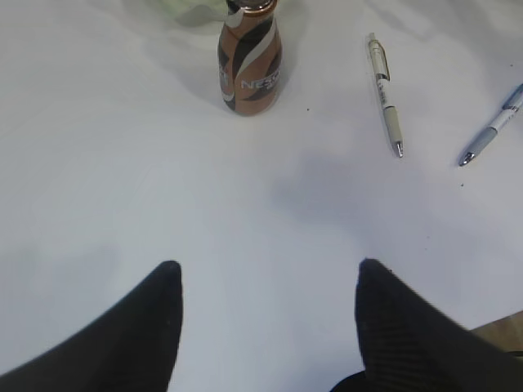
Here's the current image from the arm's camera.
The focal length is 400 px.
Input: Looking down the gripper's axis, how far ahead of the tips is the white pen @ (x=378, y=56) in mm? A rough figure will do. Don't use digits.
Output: Three hundred fifty-seven millimetres.
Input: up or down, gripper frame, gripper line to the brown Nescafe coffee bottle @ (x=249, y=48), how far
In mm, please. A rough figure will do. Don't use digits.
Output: Up fifty-eight millimetres.
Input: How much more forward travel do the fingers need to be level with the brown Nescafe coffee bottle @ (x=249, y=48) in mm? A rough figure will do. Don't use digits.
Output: Two hundred twenty-six millimetres.
